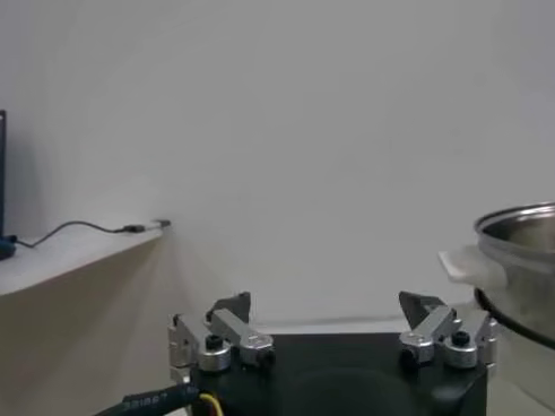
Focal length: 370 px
the spot at 520,120 z-depth = 0.579 m
distance between the spot at 192,176 and the spot at 457,166 = 0.475 m
which farther the spot at 457,166 vs the spot at 71,396 = the spot at 71,396
sensor-to-spot at 123,311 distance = 0.774 m
